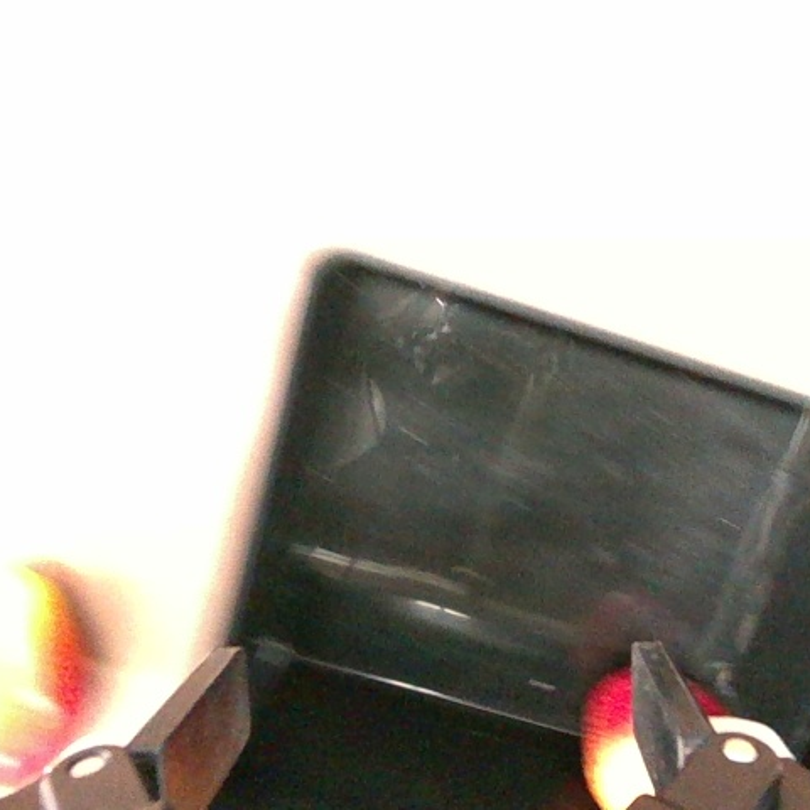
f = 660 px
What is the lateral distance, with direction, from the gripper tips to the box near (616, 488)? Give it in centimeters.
My estimate is 7.6 cm to the right.
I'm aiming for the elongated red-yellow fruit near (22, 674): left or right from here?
Left, as far as I can tell.
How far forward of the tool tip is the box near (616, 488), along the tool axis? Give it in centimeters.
Approximately 16.6 cm.
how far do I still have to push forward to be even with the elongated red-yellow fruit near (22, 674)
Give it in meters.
0.154 m.
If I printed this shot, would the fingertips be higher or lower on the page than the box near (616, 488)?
In the shot, the fingertips appear lower than the box near (616, 488).
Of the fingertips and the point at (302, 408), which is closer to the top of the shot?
The point at (302, 408) is closer to the top edge than the fingertips.
